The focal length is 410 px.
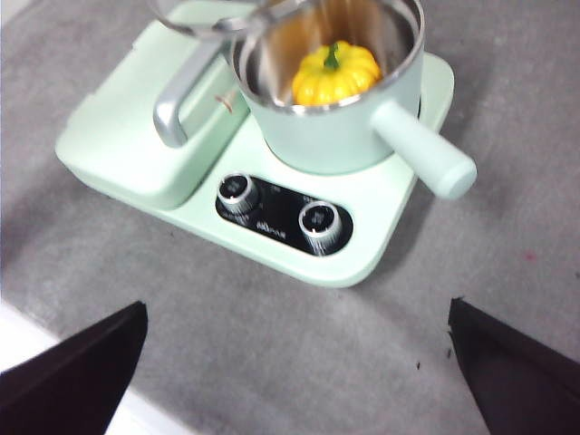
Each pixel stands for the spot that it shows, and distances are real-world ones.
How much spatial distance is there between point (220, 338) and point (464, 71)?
386mm

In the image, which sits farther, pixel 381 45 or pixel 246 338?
pixel 246 338

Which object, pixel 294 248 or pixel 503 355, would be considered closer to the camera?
pixel 503 355

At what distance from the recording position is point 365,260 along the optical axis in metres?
0.320

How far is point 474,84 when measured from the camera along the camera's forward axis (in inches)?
17.65

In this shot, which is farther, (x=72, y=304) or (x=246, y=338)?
(x=72, y=304)

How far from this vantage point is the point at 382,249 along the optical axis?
32.8 cm

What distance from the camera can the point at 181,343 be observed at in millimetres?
380

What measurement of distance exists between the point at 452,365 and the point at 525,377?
0.258 meters

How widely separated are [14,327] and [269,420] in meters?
0.297

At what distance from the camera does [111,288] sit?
1.400 ft

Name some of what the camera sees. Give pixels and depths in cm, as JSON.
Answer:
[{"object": "pumpkin", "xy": [336, 74], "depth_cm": 35.0}]

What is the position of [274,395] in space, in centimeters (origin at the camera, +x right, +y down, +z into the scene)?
(-1.9, 14.9, 34.0)

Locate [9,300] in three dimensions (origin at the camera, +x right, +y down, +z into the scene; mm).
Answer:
(-316, 93, 450)

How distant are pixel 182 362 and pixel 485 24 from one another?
0.500 metres

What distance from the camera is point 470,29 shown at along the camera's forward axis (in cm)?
48.8

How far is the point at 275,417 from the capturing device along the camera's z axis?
332 mm

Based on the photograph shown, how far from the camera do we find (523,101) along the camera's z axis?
423 mm
